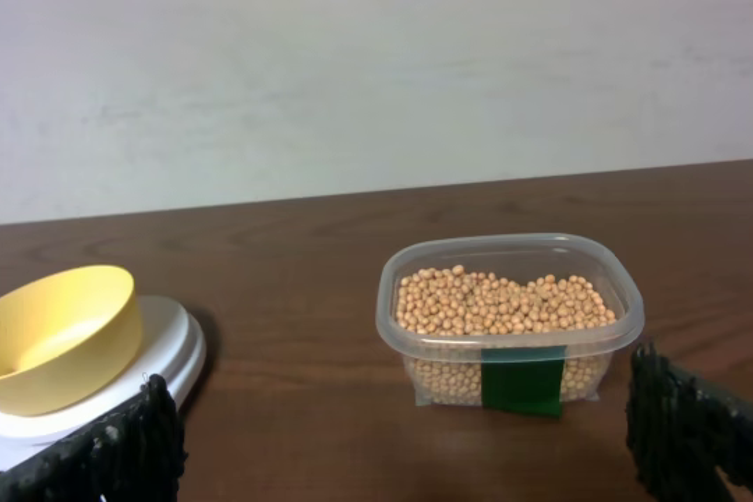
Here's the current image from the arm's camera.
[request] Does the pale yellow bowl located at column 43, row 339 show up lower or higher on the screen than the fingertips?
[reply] The pale yellow bowl located at column 43, row 339 is higher in the camera image.
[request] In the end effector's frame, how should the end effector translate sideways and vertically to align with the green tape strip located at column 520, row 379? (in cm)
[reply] Shift 7.8 centimeters to the right and 11.2 centimeters down.
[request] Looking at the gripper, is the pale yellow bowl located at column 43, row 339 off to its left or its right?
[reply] Left, I think.
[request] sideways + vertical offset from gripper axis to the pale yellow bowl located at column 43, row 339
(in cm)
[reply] The sideways and vertical offset from the gripper's axis to the pale yellow bowl located at column 43, row 339 is 26.1 centimeters to the left and 13.2 centimeters down.
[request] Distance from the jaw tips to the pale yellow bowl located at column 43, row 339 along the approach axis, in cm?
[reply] Something like 20.6 centimeters.
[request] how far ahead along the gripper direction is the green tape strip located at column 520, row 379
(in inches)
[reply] Estimated 5.6 inches.
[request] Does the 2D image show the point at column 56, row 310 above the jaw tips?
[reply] Yes.
